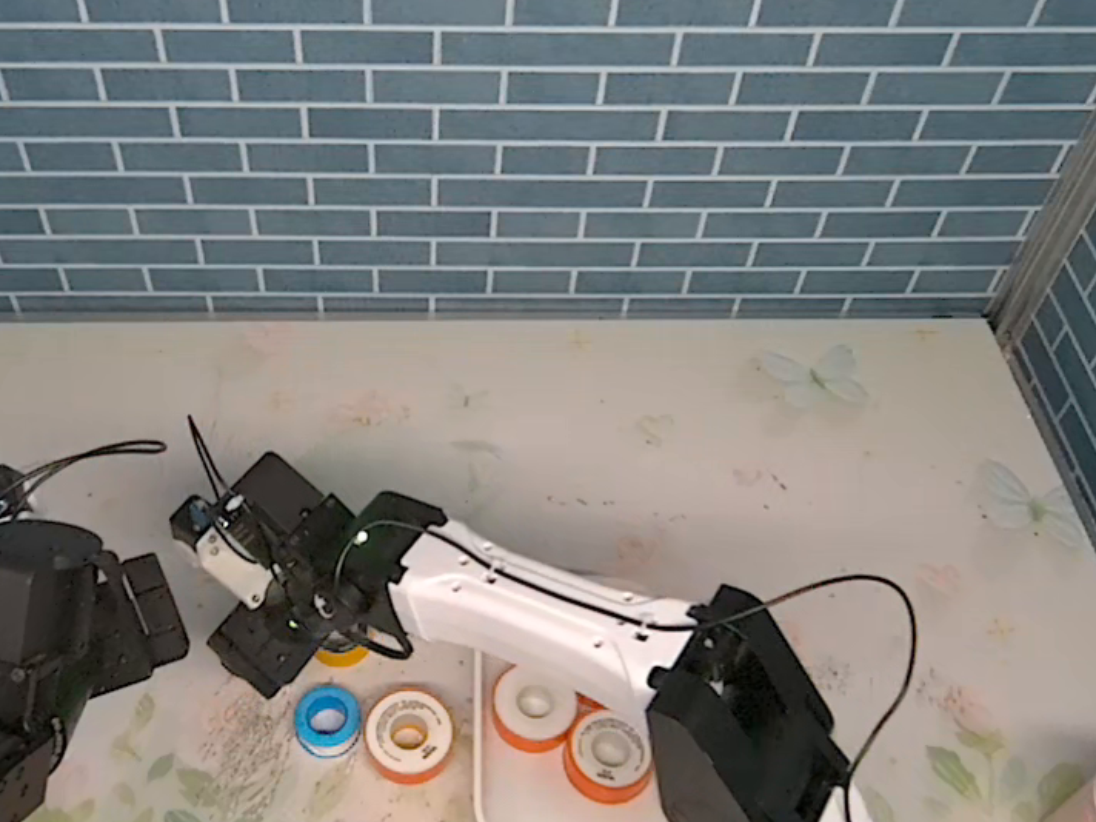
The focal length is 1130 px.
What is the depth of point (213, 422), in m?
1.15
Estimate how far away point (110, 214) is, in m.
1.17
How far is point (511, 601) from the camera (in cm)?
64.2
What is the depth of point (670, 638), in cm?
59.6
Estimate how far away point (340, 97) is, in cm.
106.4
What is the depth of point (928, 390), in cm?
120.2
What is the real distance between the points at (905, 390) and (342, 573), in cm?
77.6
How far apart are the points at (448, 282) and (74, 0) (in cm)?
47.0
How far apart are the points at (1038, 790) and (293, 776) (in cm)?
59.8
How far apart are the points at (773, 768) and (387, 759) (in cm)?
36.5
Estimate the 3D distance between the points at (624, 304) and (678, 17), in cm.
35.5
